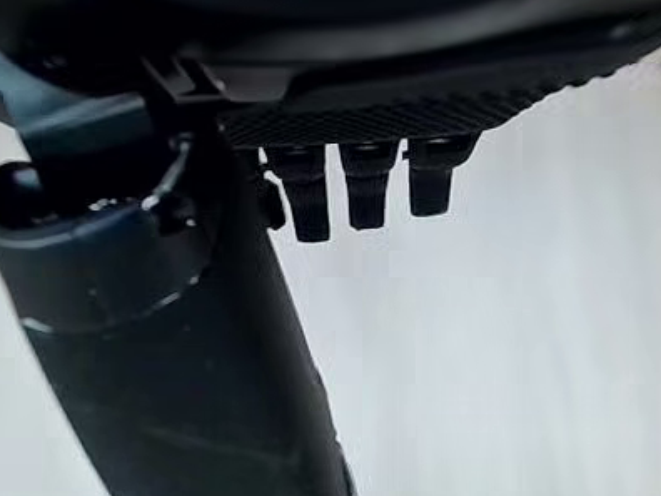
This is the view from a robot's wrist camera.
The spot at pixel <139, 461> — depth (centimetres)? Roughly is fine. It's 7 cm away.
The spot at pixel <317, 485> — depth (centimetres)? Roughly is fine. It's 8 cm away.
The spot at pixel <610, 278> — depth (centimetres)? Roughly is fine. It's 32 cm away.
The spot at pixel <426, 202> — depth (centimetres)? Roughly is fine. It's 15 cm away.
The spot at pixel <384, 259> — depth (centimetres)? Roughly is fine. It's 33 cm away.
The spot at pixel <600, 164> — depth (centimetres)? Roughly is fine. It's 33 cm away.
